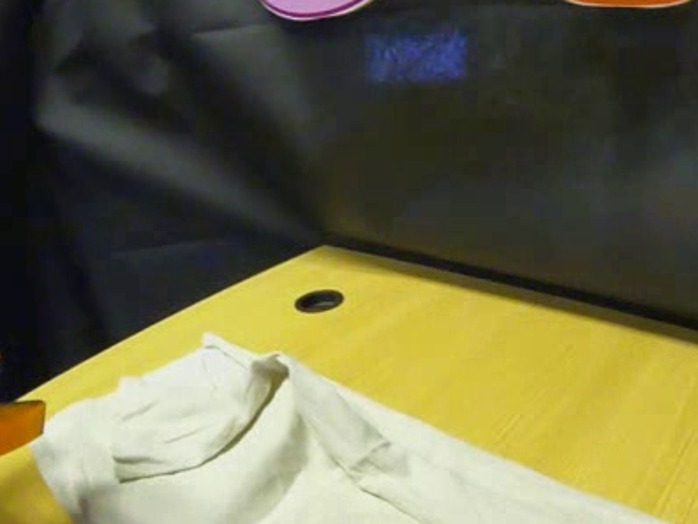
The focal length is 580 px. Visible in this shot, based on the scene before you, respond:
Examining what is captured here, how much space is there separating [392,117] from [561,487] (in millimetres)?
418

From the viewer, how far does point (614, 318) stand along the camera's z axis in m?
0.503

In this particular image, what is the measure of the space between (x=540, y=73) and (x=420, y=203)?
0.197 m

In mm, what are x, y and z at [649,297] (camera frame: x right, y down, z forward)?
(273, 31, 463)

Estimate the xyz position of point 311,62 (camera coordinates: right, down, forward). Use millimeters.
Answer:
(-54, -236, 566)

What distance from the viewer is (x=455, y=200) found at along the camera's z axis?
21.85 inches

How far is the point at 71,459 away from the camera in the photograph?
40.5cm

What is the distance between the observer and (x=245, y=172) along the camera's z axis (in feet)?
2.156

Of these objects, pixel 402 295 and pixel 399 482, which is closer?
pixel 399 482

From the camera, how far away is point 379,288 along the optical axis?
0.661 metres

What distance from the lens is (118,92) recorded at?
0.673m

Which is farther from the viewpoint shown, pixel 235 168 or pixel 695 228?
pixel 235 168

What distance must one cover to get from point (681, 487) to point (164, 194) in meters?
0.674

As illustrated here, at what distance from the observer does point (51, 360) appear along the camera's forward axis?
0.982 meters

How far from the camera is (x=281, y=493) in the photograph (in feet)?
1.110

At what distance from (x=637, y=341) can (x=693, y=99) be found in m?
0.254

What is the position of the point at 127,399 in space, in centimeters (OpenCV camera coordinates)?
(-20.8, 12.5, 47.3)

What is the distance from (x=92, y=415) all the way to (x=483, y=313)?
0.400 meters

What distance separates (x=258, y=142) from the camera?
633 millimetres

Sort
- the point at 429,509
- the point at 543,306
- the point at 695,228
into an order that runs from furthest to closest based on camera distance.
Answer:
1. the point at 543,306
2. the point at 695,228
3. the point at 429,509

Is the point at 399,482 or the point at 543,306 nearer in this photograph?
the point at 399,482

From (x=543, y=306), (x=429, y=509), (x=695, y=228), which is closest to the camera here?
(x=429, y=509)

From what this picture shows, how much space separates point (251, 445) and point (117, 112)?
1.772 ft
